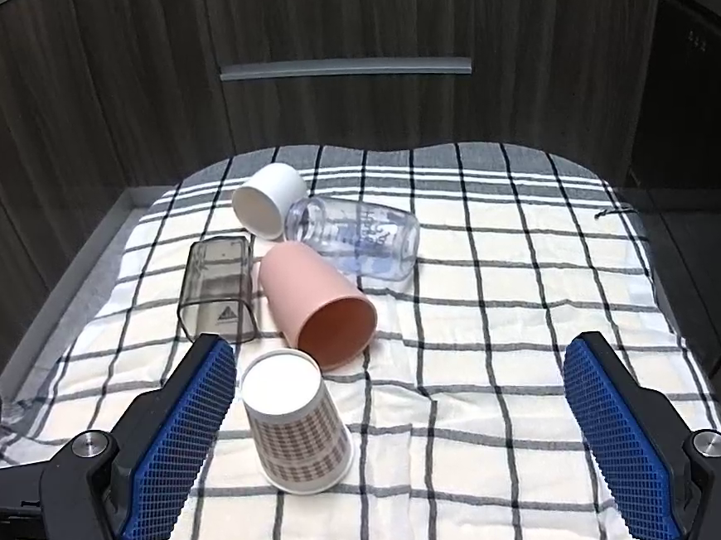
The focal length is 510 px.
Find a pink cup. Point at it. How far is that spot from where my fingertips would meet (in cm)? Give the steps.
Where the fingertips would meet: pixel (402, 345), depth ≈ 12.9 cm
Pink cup: pixel (292, 265), depth ≈ 42.7 cm
Forward = object depth - fingertip depth = 42.7 - 12.9 = 29.8 cm
Right of the fingertips ≈ -9.1 cm
Down from the fingertips ≈ 1.5 cm
Straight-line distance = sqrt(forward^2 + right^2 + down^2) = sqrt(29.8^2 + (-9.1)^2 + 1.5^2) = 31.2 cm
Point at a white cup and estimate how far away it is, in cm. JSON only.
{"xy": [301, 437], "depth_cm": 29.0}
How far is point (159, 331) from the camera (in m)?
0.44
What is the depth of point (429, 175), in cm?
64.3
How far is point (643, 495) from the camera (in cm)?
6.9
